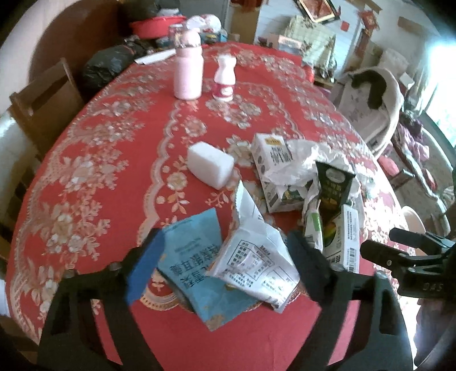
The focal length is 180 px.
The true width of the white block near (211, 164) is 6.3 centimeters.
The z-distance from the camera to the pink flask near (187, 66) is 30.2 centimeters.
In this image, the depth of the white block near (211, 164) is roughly 20.7 centimeters.
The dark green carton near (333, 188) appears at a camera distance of 17.1 centimeters.
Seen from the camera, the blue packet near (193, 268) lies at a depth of 15.1 centimeters.
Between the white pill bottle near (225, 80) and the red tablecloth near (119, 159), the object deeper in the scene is the white pill bottle.
